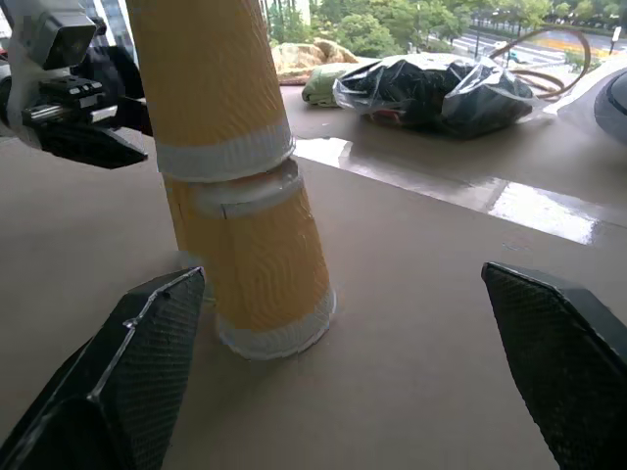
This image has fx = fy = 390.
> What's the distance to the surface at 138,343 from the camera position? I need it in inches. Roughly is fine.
Approx. 3 inches
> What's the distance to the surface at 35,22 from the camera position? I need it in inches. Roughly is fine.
Approx. 10 inches
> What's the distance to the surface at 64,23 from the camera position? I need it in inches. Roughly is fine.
Approx. 10 inches
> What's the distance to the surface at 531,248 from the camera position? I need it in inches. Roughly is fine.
Approx. 9 inches
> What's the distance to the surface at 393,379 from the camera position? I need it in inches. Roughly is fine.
Approx. 7 inches
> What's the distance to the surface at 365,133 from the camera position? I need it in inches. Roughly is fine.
Approx. 18 inches
